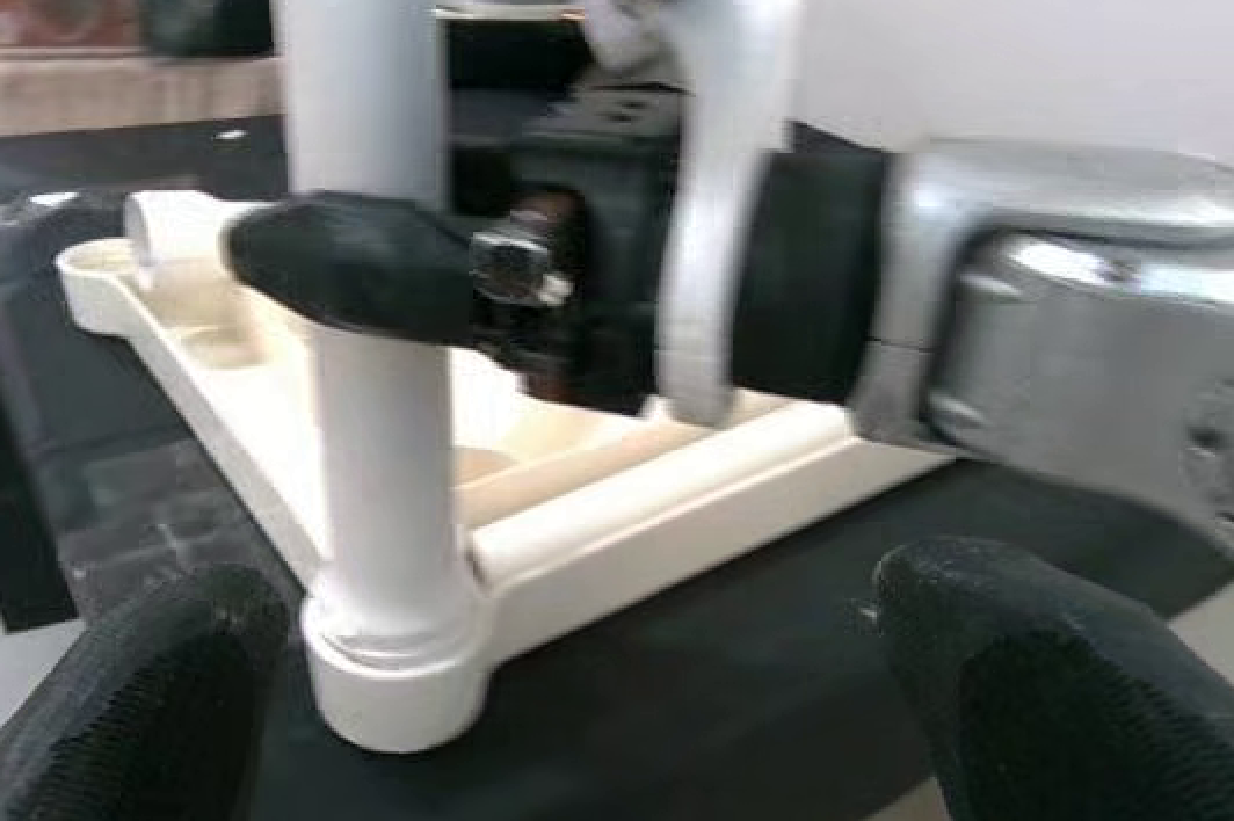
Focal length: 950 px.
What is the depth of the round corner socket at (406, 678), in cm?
27.5
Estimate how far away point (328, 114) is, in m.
0.19
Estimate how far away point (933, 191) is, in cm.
15.1
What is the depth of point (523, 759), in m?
0.28
